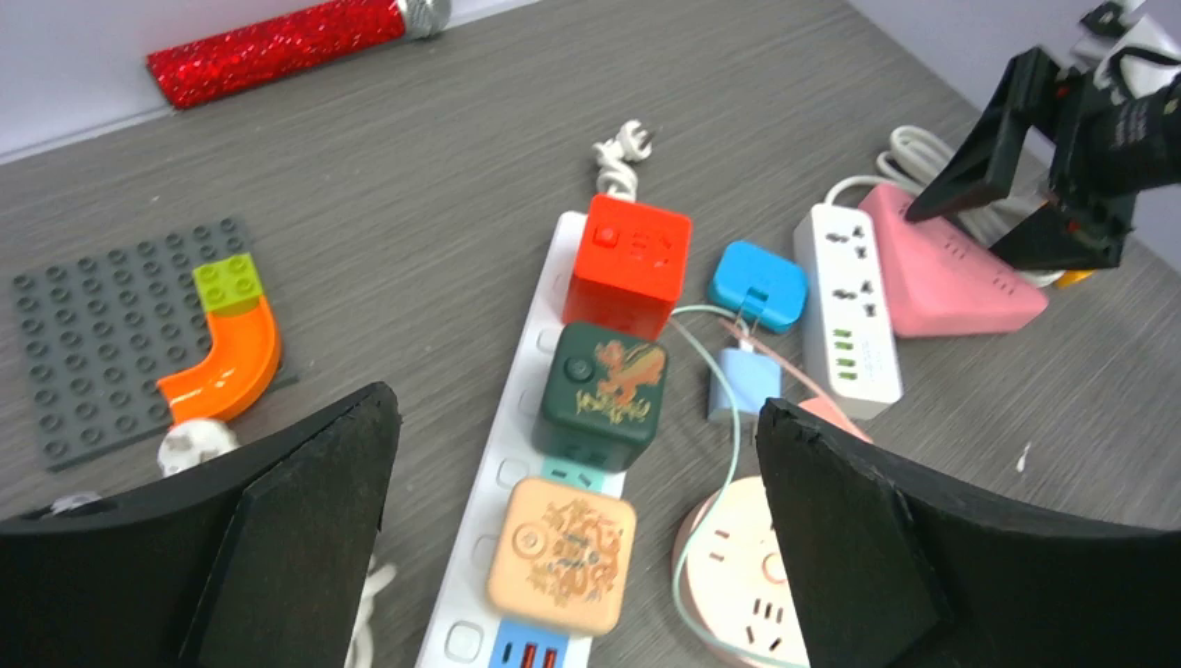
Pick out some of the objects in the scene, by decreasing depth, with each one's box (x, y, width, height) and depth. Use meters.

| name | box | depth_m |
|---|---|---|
| red glitter tube | [146, 0, 304, 109] | 0.424 |
| small white power strip | [794, 205, 108, 214] | 0.398 |
| green toy block | [192, 253, 73, 60] | 0.350 |
| gray building block baseplate | [11, 218, 240, 252] | 0.343 |
| orange curved toy block | [157, 296, 124, 128] | 0.333 |
| red cube | [563, 195, 129, 145] | 0.329 |
| round white power strip | [673, 476, 136, 192] | 0.316 |
| dark green cube | [533, 323, 134, 149] | 0.288 |
| long white power strip | [416, 212, 209, 456] | 0.284 |
| beige cube | [487, 477, 149, 159] | 0.251 |

